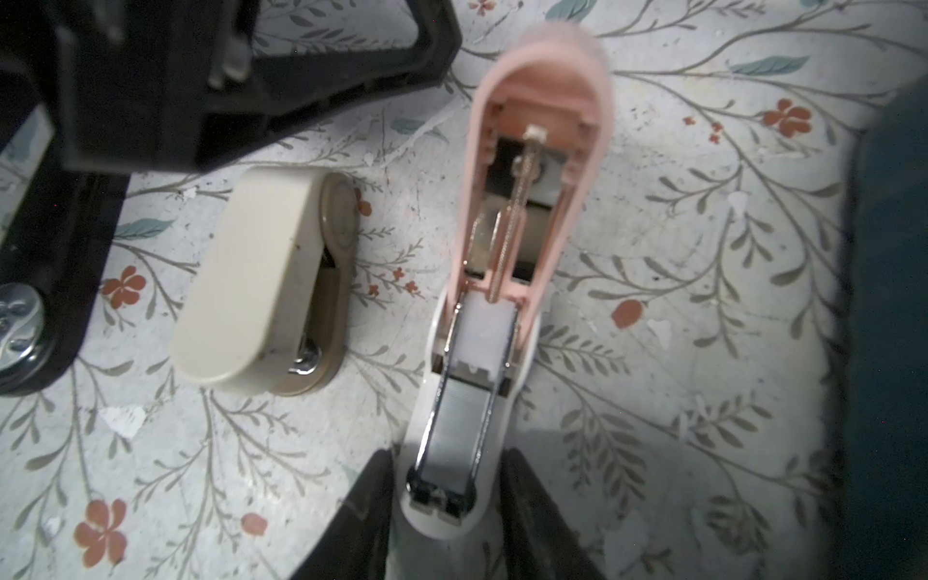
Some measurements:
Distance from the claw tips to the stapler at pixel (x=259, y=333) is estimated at 6.1 cm.
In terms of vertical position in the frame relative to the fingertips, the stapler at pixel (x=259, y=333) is further up.
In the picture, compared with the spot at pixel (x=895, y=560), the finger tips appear higher.
